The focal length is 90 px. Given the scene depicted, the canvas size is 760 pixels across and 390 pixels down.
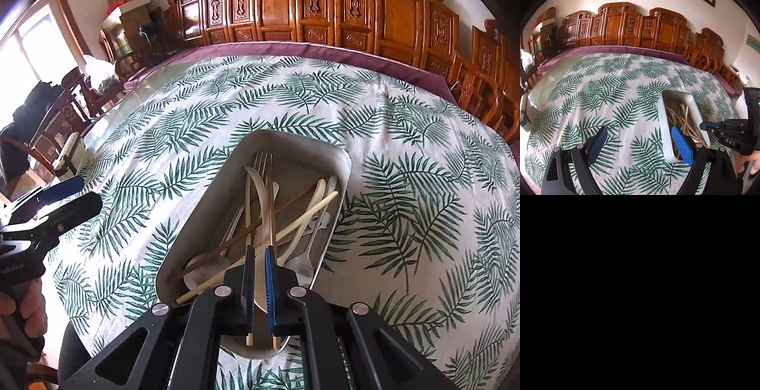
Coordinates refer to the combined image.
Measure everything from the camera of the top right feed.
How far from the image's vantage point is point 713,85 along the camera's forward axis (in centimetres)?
50.3

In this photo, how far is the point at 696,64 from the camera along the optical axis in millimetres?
844

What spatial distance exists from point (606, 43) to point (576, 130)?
4.013ft

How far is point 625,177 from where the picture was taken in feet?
0.507

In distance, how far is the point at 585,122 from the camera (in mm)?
226

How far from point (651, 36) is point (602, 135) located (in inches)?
49.63

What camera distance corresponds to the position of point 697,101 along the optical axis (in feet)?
1.159

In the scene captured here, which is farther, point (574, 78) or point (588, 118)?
point (574, 78)

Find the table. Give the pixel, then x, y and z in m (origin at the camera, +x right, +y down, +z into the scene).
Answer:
[610,90], at (-0.108, -0.043, 0.321)

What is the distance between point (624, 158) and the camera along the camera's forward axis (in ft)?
0.611

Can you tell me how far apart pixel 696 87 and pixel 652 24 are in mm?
1033

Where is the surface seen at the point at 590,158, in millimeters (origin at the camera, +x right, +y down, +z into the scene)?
(-46, 53, 65)

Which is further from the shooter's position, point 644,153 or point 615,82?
point 615,82

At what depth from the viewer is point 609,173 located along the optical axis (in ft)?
0.505

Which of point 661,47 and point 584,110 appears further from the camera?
point 661,47

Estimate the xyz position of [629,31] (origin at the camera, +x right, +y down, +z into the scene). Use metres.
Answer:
(-0.132, -0.907, 0.929)

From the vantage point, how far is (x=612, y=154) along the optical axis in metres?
0.188

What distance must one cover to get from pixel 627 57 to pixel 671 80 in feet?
0.991
